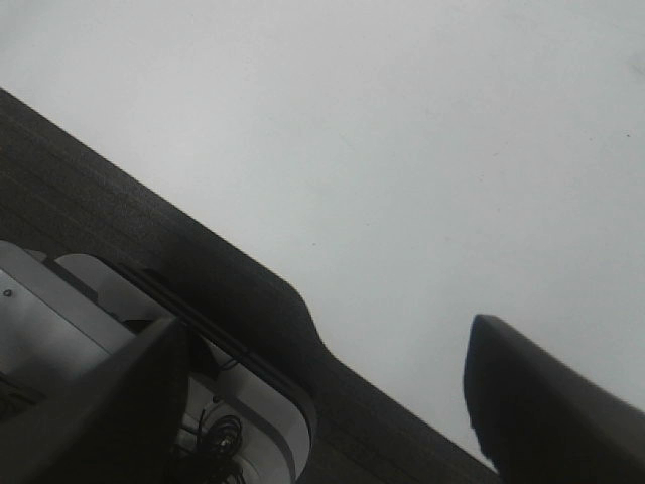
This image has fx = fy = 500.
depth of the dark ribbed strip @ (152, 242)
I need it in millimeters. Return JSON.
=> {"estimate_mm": 1271}
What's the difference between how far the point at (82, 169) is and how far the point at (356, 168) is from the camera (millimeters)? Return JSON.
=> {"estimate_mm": 933}
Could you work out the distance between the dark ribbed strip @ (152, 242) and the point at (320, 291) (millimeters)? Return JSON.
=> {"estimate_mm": 995}
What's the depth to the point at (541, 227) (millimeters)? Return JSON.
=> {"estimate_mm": 362}
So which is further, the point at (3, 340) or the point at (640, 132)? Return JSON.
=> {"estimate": "point at (3, 340)"}
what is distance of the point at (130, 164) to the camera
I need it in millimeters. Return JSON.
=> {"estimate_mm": 403}
